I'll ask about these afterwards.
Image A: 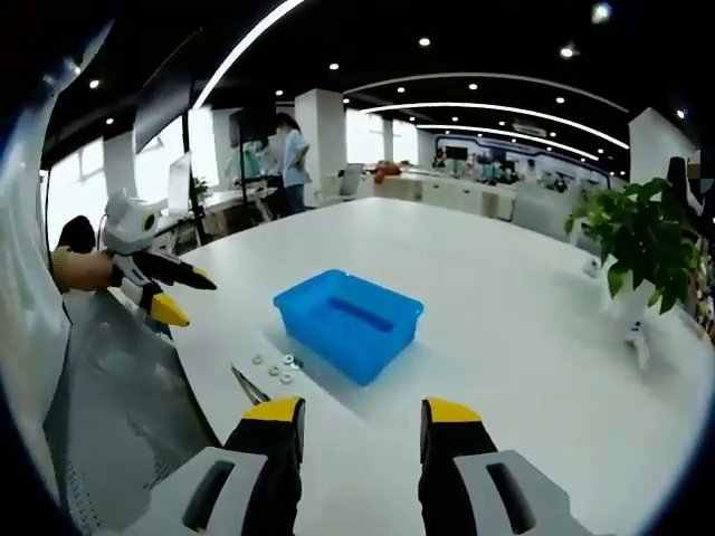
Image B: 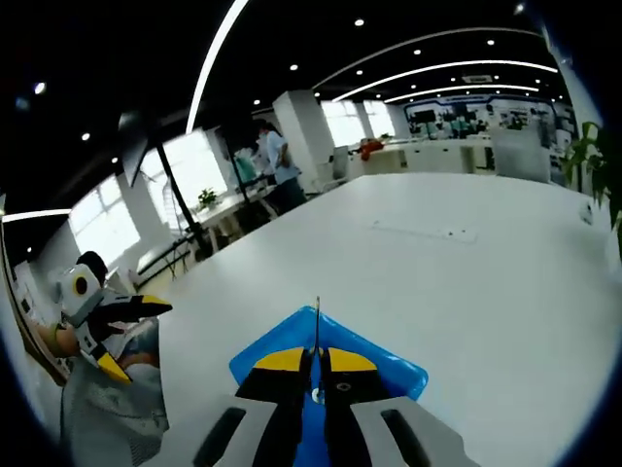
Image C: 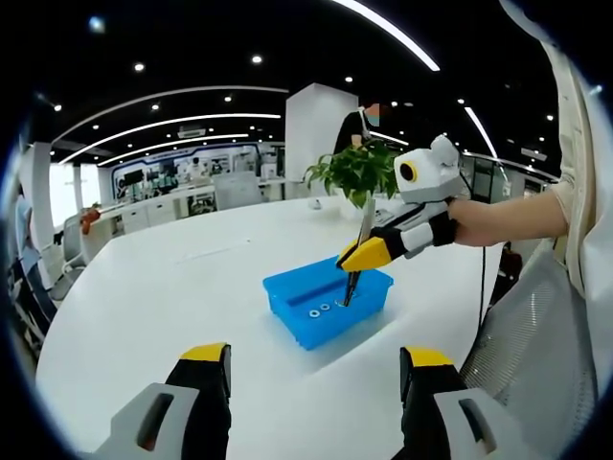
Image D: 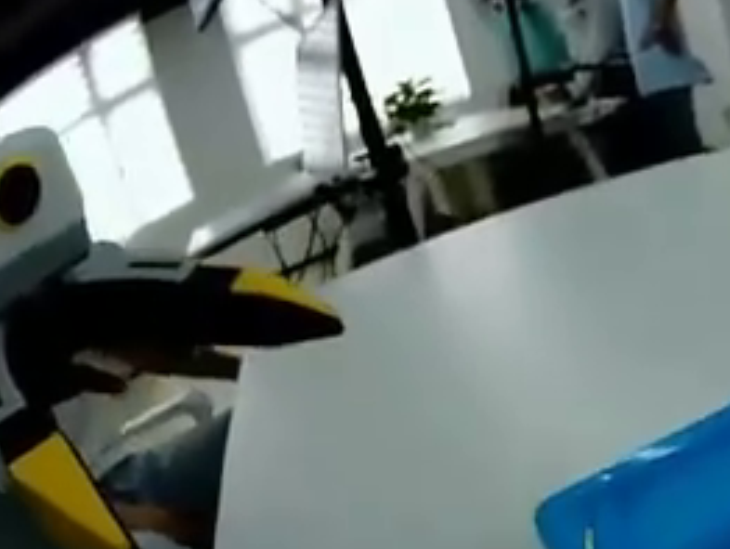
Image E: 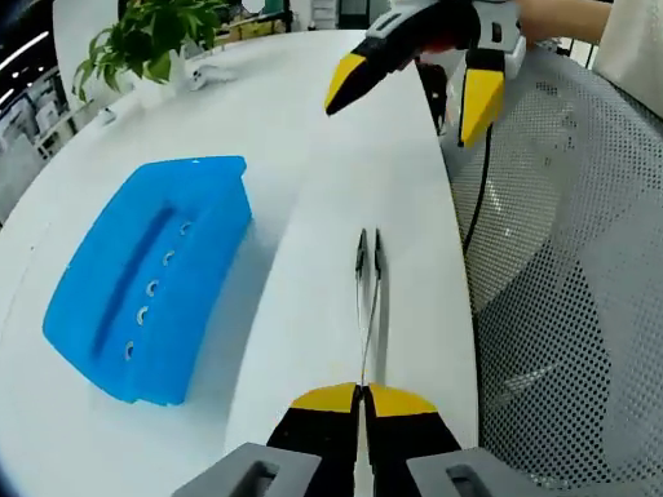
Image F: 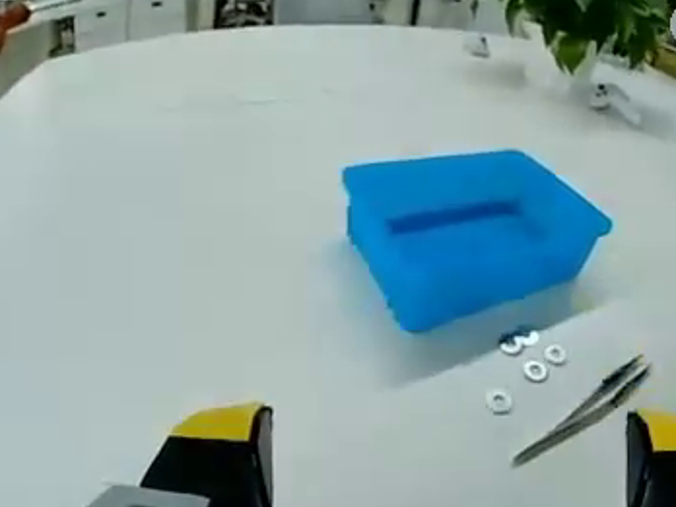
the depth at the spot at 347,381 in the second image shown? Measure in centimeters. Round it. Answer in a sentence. The spot at 347,381 in the second image shown appears at a camera distance of 7cm.
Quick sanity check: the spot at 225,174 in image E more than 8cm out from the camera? yes
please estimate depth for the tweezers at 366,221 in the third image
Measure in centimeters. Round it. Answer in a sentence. Measured from the camera, the tweezers at 366,221 in the third image is 21cm away.
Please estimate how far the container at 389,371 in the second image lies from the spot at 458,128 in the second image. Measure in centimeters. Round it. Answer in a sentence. The container at 389,371 in the second image and the spot at 458,128 in the second image sit about 522cm from each other.
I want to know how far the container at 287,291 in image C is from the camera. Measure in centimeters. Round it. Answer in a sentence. The distance from the camera to the container at 287,291 in image C is 31cm.
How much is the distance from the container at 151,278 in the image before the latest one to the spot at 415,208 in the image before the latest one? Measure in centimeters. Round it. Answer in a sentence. The distance separating the container at 151,278 in the image before the latest one and the spot at 415,208 in the image before the latest one is roughly 22cm.
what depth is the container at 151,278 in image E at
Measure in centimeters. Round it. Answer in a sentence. The estimated depth of the container at 151,278 in image E from the camera is 18cm.
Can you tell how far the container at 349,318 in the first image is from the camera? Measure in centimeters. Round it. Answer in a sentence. The range from the camera to the container at 349,318 in the first image is 34cm.
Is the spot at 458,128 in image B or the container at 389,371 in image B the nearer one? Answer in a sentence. Comparing the spot at 458,128 in image B and the container at 389,371 in image B, the smaller distance from the camera belongs to the container at 389,371 in image B.
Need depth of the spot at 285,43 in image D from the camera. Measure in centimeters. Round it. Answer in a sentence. Measured from the camera, the spot at 285,43 in image D is 407cm away.
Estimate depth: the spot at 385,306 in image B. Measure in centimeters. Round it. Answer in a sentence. The distance from the camera to the spot at 385,306 in image B is 26cm.
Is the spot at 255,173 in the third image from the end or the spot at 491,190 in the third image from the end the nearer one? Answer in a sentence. In the depth comparison of the spot at 255,173 in the third image from the end and the spot at 491,190 in the third image from the end, the closer one is the spot at 491,190 in the third image from the end.
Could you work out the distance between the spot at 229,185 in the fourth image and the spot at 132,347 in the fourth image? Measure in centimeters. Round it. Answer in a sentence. Taking depth into account, the spot at 229,185 in the fourth image and the spot at 132,347 in the fourth image are 417cm apart.
